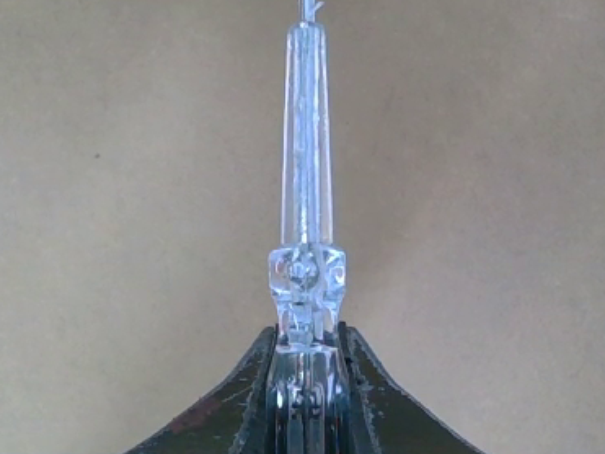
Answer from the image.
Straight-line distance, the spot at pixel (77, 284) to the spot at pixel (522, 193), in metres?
They're about 0.212 m apart.
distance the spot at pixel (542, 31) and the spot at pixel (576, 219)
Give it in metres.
It comes to 0.081 m.
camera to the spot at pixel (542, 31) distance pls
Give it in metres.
Roughly 0.267 m.
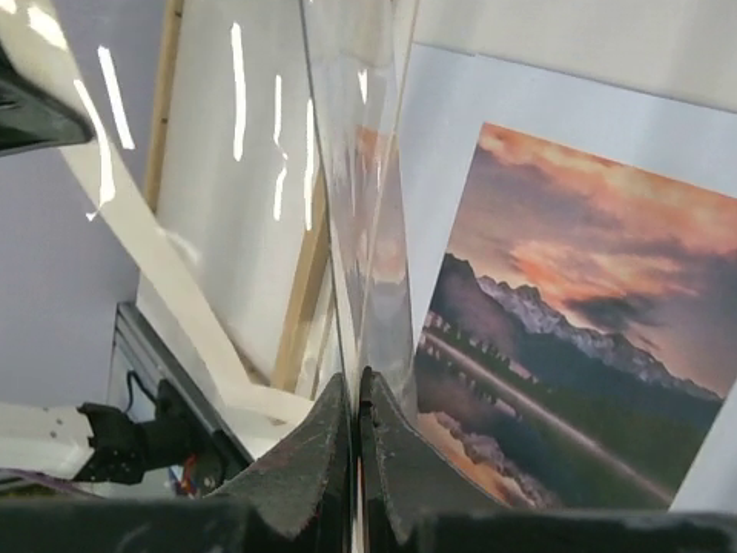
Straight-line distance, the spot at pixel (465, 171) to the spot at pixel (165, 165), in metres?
They're about 0.527 m apart.
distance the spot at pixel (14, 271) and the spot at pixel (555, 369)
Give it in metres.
It comes to 0.809 m.
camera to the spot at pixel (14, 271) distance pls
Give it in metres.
Roughly 0.870 m.
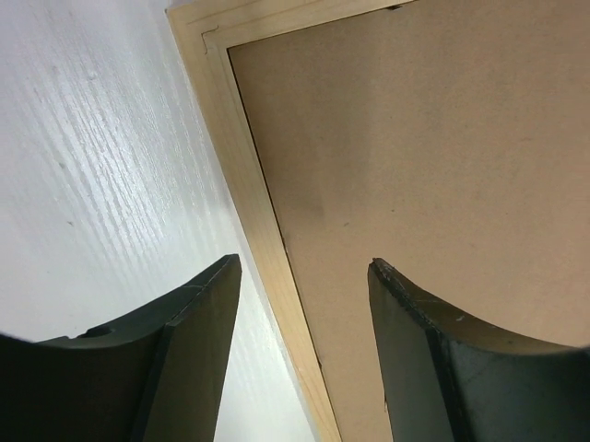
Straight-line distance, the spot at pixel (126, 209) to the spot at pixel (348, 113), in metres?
They're about 0.105 m apart.
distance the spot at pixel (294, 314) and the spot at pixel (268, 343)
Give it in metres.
It comes to 0.028 m.
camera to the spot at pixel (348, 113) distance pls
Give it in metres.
Roughly 0.151 m.
